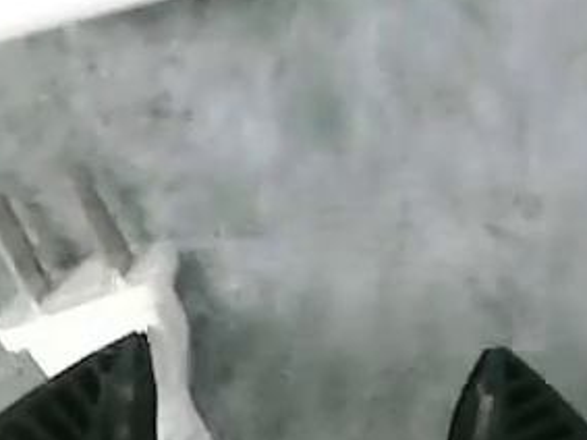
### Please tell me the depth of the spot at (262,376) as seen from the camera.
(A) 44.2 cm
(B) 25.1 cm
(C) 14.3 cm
C

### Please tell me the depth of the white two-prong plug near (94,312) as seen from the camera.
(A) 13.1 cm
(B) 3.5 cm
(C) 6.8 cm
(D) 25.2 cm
A

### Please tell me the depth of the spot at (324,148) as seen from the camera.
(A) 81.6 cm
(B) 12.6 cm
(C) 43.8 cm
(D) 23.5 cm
B

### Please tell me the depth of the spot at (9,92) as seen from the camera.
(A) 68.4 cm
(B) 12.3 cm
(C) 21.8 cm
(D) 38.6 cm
B

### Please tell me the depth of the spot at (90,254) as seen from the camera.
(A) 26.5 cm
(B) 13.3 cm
B

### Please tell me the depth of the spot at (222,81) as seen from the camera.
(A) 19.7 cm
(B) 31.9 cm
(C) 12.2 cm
C

